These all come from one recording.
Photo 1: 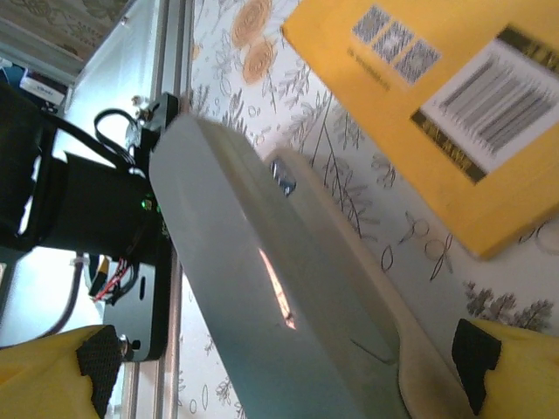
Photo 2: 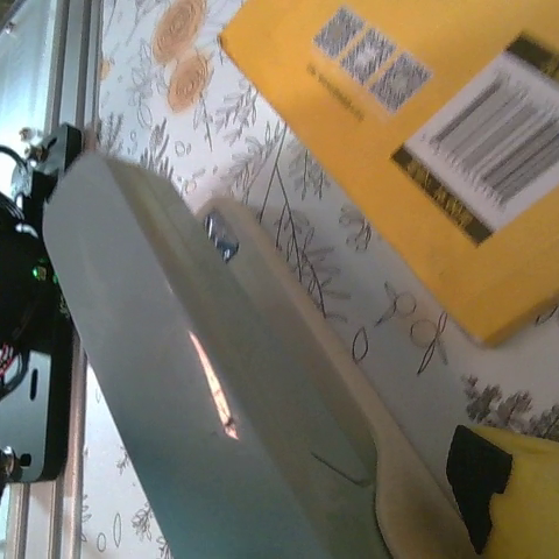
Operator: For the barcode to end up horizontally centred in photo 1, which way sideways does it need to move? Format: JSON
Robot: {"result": "left"}
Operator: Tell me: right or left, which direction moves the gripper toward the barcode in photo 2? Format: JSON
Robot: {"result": "right"}
